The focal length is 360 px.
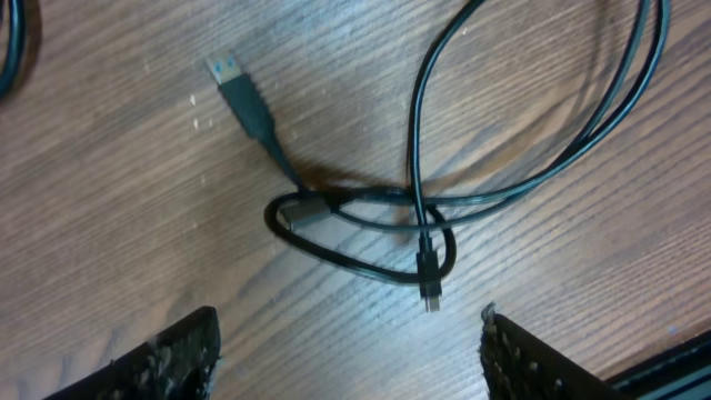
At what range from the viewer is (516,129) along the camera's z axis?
185 mm

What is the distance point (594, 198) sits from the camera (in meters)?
0.202

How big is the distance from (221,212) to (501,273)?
16.1 cm

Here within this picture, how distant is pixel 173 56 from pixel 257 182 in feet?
0.220

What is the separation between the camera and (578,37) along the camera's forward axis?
173 millimetres

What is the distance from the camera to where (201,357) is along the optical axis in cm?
8.5

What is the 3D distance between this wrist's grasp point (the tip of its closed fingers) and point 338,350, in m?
0.137

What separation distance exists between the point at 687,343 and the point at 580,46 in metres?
0.219

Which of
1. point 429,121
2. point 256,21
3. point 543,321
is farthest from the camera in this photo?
point 543,321

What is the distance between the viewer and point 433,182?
0.190 meters

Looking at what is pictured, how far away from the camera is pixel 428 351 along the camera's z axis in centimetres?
22.6

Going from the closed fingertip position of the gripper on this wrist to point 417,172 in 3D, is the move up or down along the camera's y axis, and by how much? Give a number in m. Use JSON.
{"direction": "up", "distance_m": 0.047}

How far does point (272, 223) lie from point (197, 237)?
0.044m

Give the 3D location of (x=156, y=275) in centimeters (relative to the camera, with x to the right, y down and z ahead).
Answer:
(-10.7, 4.0, 19.2)

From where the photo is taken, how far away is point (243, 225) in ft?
0.615

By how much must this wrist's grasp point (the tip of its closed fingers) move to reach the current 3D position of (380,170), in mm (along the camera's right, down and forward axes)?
(13, -49, 90)

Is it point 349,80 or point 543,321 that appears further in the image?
point 543,321

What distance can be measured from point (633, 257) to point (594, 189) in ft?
0.186

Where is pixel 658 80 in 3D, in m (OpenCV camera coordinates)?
(0.155, -0.062, 0.184)

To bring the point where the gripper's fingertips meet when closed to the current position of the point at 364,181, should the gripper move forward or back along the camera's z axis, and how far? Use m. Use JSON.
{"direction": "forward", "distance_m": 0.091}

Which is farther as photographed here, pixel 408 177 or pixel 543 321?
pixel 543 321

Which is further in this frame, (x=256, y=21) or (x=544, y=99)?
(x=544, y=99)

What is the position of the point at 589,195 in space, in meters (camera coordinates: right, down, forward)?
(0.130, -0.003, 0.201)

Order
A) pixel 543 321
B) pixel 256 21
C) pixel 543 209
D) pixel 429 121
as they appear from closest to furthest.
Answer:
pixel 256 21, pixel 429 121, pixel 543 209, pixel 543 321

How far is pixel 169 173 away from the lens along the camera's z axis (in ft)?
0.575

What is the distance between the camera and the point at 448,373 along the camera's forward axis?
233 mm
